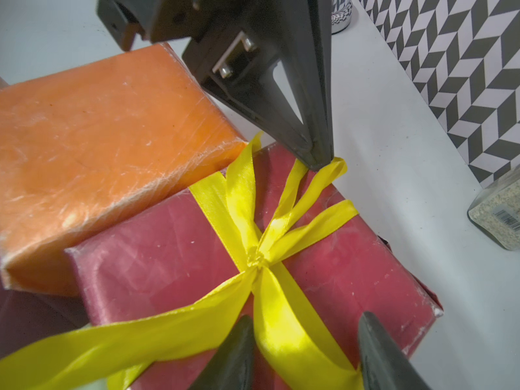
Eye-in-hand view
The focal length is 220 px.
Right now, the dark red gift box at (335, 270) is 3.5 centimetres from the gripper tips.
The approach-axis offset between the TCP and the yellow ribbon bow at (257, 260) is 1.9 centimetres.
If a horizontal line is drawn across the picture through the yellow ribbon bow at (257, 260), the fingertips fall below it.
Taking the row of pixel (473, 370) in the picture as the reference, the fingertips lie above it.
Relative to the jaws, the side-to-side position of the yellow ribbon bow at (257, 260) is 1.4 centimetres to the left.
